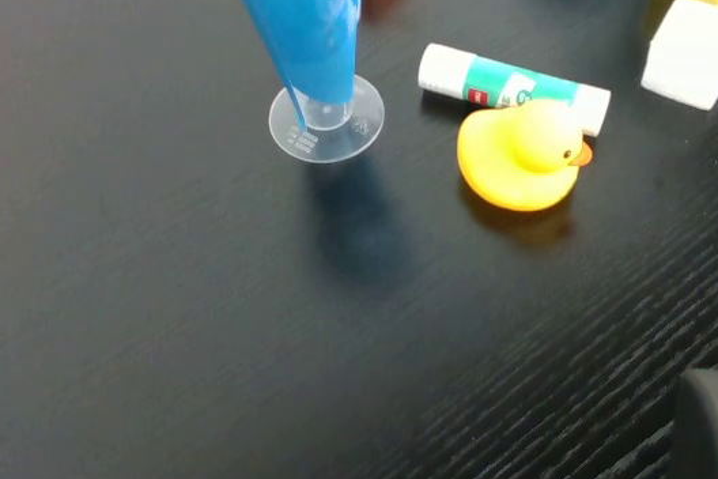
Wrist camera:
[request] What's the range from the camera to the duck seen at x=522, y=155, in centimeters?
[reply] 32.5
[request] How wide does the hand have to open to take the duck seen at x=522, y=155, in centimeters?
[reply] 5.3
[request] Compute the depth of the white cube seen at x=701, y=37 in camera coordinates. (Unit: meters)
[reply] 0.357
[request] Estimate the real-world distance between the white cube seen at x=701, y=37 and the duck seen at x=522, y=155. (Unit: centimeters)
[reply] 10.1
